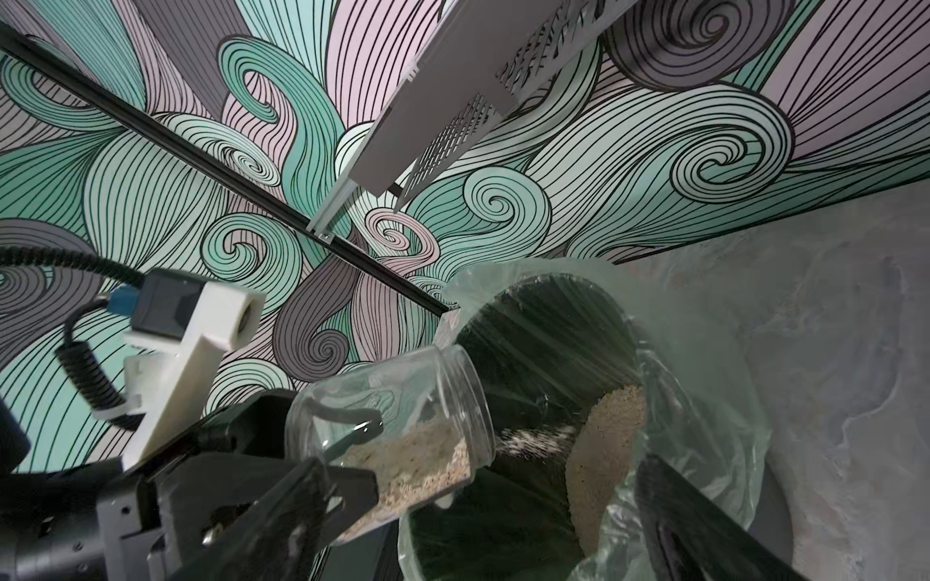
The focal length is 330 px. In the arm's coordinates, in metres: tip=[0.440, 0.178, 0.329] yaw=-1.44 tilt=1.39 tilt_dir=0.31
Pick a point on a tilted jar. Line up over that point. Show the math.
Tilted jar: pixel (397, 403)
Spot straight below the gripper: (608, 531)
Gap right in the image ≈ -0.078 m
Gap up in the image ≈ 0.061 m
Image right, in the arm's axes = (cos(yaw), sin(yaw)) = (cos(-1.44), sin(-1.44)) = (0.130, -0.991)
Image up, in the arm's axes = (-sin(yaw), cos(yaw)) = (0.991, 0.130)
Move = gap right × image right + gap up × image up = -0.078 × (0.130, -0.991) + 0.061 × (0.991, 0.130) = (0.050, 0.085) m
Goal = tip + move = (0.440, 0.178) + (0.050, 0.085) = (0.490, 0.263) m
Distance to move = √(0.050² + 0.085²) = 0.099 m
Already lined up (within 0.02 m)? 0.099 ≥ 0.02, so no
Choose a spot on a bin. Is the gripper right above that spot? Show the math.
Bin: pixel (528, 327)
Spot straight below the gripper: (608, 531)
Gap right in the image ≈ -0.050 m
Gap up in the image ≈ 0.160 m
Image right, in the arm's axes = (cos(yaw), sin(yaw)) = (cos(-1.44), sin(-1.44)) = (0.130, -0.991)
Image up, in the arm's axes = (-sin(yaw), cos(yaw)) = (0.991, 0.130)
Move = gap right × image right + gap up × image up = -0.050 × (0.130, -0.991) + 0.160 × (0.991, 0.130) = (0.152, 0.070) m
Goal = tip + move = (0.440, 0.178) + (0.152, 0.070) = (0.592, 0.248) m
Distance to move = √(0.152² + 0.070²) = 0.167 m
Lined up (within 0.02 m)? 0.167 ≥ 0.02, so no
